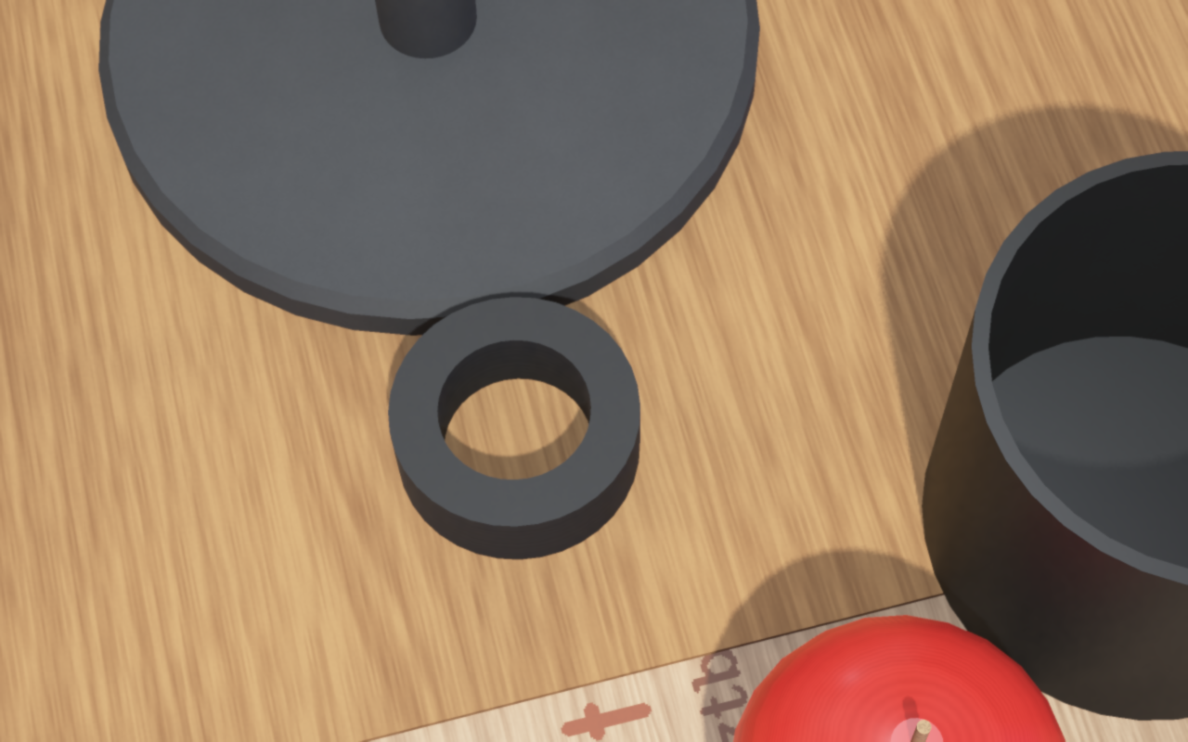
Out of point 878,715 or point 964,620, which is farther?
point 964,620

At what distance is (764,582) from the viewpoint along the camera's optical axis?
0.459m

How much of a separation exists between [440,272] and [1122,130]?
0.530 feet

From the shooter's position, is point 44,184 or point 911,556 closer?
point 911,556

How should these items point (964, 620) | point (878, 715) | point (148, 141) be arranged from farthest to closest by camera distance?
point (148, 141), point (964, 620), point (878, 715)

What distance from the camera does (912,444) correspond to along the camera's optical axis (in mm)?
472

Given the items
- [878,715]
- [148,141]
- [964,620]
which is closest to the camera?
[878,715]

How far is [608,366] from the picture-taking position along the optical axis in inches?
18.13

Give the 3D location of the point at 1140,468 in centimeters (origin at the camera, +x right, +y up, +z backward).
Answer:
(11.6, -2.1, -46.5)

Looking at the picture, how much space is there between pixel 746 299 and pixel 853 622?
100 millimetres

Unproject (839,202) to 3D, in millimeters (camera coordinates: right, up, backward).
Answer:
(56, 38, -499)

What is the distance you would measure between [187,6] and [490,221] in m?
0.092

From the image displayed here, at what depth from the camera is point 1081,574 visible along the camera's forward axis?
39.2 cm

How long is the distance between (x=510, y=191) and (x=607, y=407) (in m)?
0.059

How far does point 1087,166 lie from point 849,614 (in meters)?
0.123

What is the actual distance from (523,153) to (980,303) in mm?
129

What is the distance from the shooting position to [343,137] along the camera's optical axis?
492 mm

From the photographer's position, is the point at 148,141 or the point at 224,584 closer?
the point at 224,584

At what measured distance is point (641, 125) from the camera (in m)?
0.492

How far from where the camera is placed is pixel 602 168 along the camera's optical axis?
1.600 feet

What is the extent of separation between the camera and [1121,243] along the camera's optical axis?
1.442 ft

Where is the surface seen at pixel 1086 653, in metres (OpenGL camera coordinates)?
(0.094, -0.054, -0.420)

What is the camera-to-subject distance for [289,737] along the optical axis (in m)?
0.446
